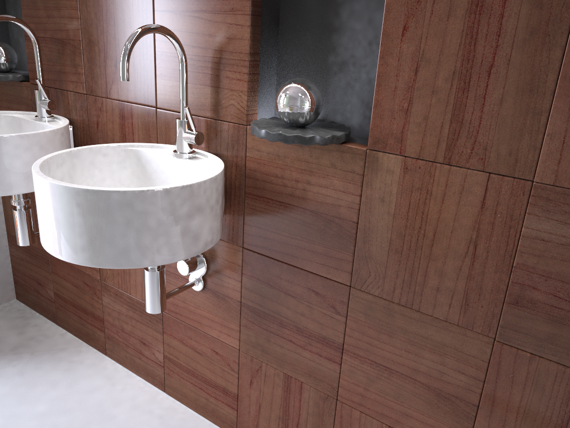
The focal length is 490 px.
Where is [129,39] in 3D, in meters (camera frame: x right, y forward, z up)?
(-0.33, 1.04, 0.37)

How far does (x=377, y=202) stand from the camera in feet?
3.37

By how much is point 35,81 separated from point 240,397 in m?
1.22

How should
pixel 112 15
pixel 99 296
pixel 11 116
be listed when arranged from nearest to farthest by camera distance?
1. pixel 112 15
2. pixel 11 116
3. pixel 99 296

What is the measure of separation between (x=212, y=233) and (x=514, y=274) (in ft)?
2.03

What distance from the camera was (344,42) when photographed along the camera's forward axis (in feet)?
3.62

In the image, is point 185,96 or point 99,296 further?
point 99,296

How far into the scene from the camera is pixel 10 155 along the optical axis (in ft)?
4.36

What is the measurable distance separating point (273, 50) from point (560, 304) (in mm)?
823

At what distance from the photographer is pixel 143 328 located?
1646mm

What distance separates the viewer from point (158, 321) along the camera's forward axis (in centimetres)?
158

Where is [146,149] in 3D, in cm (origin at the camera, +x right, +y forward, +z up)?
(-37, 130, 17)

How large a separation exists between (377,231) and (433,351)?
10.9 inches

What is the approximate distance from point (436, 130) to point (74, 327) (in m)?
1.60

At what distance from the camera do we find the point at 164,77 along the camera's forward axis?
129 centimetres

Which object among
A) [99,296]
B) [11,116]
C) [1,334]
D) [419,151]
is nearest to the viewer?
[419,151]

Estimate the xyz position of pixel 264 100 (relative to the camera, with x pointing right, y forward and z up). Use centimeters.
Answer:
(-5, 121, 28)

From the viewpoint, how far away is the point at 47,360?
5.89ft

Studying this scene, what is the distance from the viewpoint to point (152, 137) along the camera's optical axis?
1.38 metres

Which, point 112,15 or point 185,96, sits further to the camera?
point 112,15

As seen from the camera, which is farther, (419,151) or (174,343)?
(174,343)

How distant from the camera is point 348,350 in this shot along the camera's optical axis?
1169mm

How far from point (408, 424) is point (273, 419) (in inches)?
16.6
